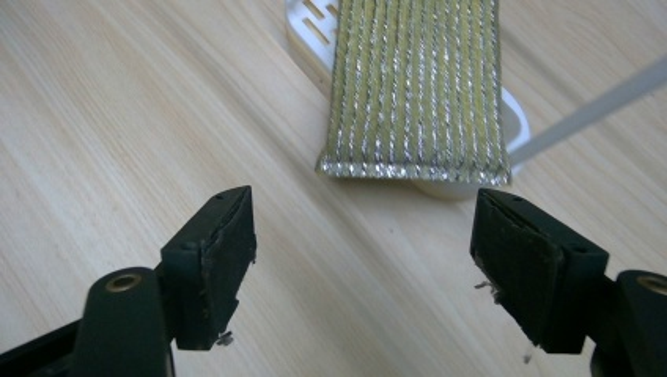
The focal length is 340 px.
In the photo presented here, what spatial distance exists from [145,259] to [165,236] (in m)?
0.015

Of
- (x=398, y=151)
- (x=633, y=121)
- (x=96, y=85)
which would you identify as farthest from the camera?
(x=633, y=121)

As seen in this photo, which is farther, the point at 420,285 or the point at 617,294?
the point at 420,285

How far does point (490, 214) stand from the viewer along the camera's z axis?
9.0cm

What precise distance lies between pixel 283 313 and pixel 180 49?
16.4 centimetres

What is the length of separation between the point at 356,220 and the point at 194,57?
0.447 ft

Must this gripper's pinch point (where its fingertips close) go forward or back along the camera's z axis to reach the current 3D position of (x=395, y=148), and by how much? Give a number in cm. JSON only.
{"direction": "forward", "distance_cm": 4.8}

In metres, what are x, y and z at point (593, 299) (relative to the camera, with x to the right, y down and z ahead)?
(0.052, 0.022, 0.067)

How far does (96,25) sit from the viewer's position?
0.668ft

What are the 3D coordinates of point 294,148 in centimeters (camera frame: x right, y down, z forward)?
(-2.1, -2.2, 19.2)

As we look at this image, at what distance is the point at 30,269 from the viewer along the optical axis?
0.163m

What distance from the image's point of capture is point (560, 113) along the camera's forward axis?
8.45 inches

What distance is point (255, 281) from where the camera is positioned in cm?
17.0

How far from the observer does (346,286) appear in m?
0.173

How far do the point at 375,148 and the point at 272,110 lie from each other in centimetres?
7.1

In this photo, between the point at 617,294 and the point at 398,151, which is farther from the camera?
the point at 398,151

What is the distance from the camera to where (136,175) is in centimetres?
18.0

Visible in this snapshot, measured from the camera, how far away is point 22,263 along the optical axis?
164 millimetres

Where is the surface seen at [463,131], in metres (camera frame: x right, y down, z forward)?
(0.062, -0.027, 0.161)

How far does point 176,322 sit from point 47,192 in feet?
0.515

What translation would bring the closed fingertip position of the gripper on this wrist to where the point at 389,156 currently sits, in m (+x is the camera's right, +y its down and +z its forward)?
(0.017, -0.021, 0.047)

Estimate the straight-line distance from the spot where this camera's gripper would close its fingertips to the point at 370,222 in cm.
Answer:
7.3

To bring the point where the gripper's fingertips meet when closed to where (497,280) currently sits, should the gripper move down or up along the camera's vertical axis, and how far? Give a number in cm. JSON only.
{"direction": "down", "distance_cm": 1.7}

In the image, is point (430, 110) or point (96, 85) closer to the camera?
point (430, 110)

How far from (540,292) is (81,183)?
0.676ft

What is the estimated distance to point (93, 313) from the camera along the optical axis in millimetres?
57

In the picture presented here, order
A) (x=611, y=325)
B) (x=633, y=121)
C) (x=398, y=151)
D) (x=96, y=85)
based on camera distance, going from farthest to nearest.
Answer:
1. (x=633, y=121)
2. (x=96, y=85)
3. (x=398, y=151)
4. (x=611, y=325)
